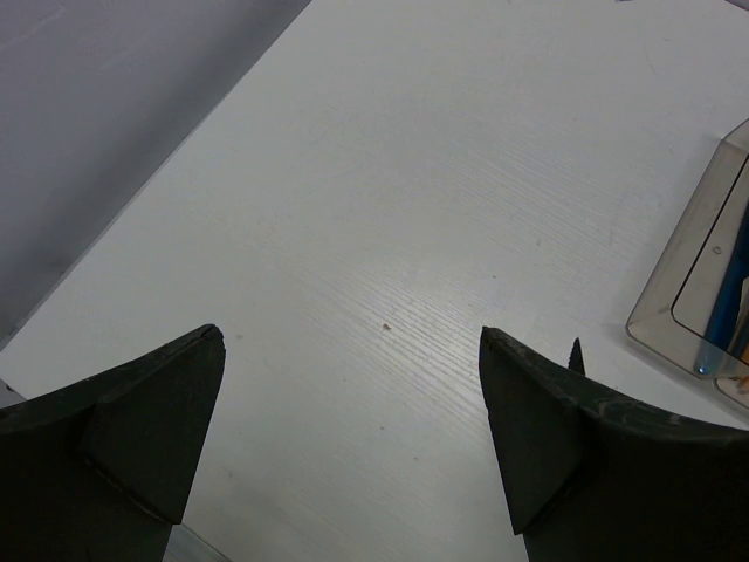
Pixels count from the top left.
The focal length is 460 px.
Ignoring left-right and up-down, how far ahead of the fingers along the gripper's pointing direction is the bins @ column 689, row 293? about 16.1 centimetres
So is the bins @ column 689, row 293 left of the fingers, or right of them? right
